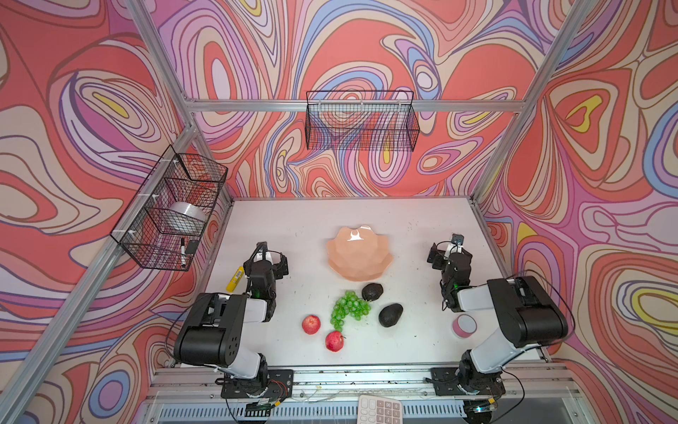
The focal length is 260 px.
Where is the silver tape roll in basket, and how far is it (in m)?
(180, 213), 0.701 m
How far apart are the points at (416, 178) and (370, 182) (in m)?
0.212
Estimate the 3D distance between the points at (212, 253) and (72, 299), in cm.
56.6
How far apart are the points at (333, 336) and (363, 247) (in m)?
0.371
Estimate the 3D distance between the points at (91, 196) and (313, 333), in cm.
67.0
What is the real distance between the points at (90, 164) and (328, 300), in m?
0.735
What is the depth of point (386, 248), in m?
1.086
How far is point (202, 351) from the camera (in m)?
0.440
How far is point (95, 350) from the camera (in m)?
0.581
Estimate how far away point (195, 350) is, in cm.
44.0
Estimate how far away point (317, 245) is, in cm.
105.6
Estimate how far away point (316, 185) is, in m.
1.222
